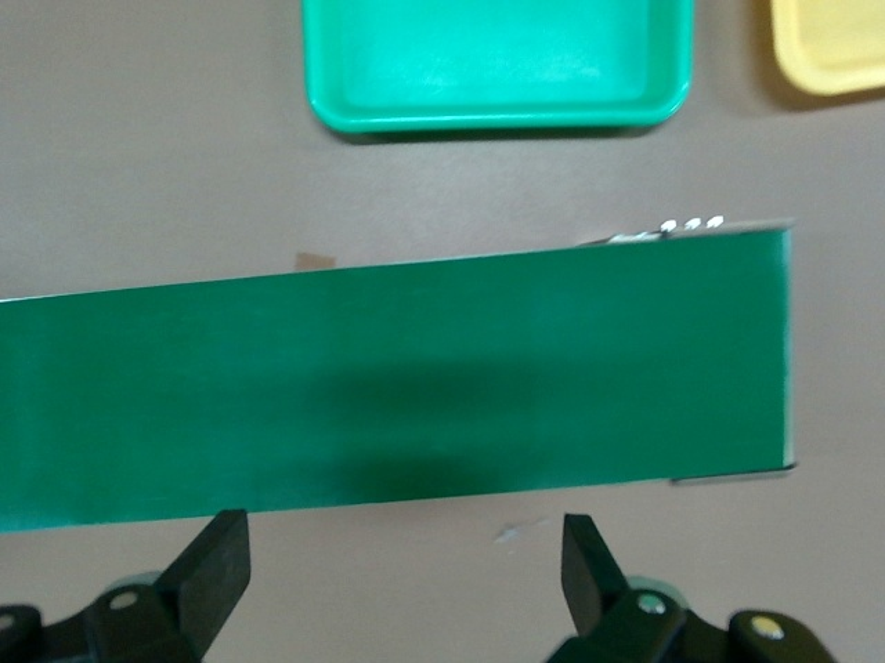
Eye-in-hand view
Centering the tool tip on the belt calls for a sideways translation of 23 mm left.
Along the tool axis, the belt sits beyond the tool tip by 166 mm.
